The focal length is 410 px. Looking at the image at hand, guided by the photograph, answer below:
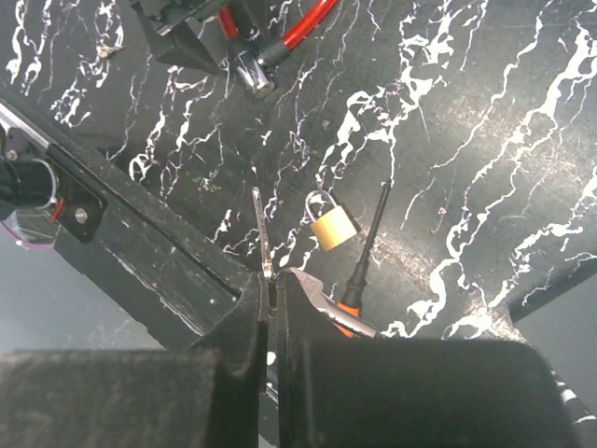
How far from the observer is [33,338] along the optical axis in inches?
23.18

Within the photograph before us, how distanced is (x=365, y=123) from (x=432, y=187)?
0.272 feet

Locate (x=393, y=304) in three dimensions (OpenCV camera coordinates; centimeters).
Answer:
(8.9, 7.6, 38.4)

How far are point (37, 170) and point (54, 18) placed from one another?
194mm

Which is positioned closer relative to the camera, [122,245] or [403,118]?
[403,118]

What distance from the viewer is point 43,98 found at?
0.52 meters

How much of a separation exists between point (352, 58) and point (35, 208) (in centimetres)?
47.3

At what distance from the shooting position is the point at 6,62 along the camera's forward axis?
539 mm

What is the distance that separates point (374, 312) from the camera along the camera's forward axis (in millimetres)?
391

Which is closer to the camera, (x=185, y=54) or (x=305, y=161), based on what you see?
(x=185, y=54)

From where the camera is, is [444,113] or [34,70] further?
[34,70]

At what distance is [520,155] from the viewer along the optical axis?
33.2 cm

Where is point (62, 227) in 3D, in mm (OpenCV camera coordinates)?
(-323, 4, 536)

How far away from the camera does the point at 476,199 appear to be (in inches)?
13.69

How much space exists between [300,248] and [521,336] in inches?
8.24

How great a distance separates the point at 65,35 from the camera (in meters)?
0.49

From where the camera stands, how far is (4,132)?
52.7cm
